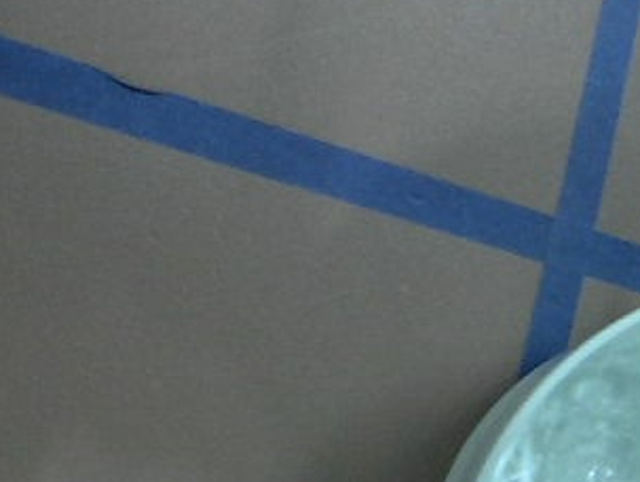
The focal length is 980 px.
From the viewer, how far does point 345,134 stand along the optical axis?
0.189 m

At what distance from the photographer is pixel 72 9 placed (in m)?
0.175

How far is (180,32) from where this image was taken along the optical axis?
0.591 feet

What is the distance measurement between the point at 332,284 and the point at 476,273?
3.0 cm

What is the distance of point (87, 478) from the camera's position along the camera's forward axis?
178mm

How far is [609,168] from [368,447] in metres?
0.077

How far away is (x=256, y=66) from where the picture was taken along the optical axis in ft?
0.605

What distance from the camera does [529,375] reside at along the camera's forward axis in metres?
0.199

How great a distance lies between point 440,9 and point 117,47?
6.5 cm

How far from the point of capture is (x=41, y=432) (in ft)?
0.576

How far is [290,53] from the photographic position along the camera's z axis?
0.611ft

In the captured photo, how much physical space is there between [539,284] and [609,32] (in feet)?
0.185

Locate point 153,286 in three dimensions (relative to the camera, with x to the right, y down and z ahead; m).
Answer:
(-0.030, 0.008, 0.180)

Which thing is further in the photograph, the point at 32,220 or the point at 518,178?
the point at 518,178

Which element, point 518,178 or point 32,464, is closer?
point 32,464

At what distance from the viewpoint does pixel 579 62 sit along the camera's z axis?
0.204 metres

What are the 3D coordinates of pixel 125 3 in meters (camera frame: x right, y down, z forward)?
(-0.035, -0.043, 0.177)

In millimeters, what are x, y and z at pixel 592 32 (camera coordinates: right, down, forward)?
(58, -44, 204)

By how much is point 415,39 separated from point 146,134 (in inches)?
2.22

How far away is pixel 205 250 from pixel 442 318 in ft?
0.161

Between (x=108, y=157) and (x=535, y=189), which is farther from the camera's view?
(x=535, y=189)
